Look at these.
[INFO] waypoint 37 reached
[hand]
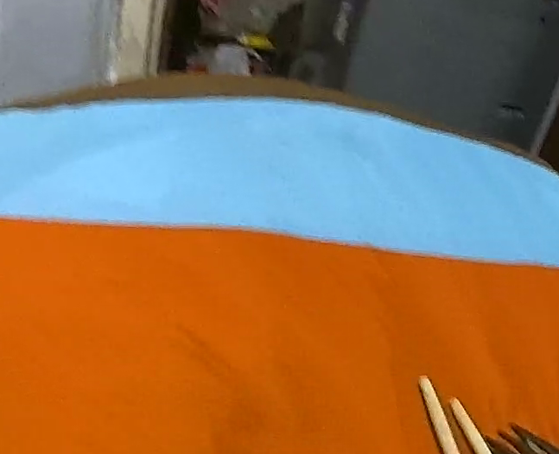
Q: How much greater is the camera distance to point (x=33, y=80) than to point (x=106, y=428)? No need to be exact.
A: Approximately 480 millimeters.
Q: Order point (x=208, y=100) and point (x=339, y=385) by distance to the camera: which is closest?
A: Point (x=339, y=385).
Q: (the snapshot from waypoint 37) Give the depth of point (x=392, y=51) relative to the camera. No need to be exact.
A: Approximately 1007 millimeters.
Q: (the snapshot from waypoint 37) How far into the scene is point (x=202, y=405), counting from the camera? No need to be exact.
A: Approximately 164 millimeters.
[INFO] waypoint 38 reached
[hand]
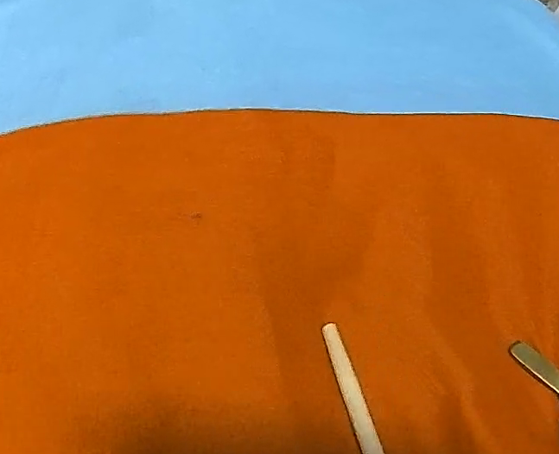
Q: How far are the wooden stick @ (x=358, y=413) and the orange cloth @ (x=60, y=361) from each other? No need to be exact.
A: Approximately 73 millimeters.
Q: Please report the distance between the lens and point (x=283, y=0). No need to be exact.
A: Approximately 225 millimeters.
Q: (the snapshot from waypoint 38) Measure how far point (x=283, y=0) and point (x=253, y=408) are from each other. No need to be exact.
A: Approximately 180 millimeters.
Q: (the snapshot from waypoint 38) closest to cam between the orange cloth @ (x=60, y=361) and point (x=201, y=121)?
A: The orange cloth @ (x=60, y=361).
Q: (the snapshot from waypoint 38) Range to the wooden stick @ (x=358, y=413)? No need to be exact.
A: Approximately 118 millimeters.
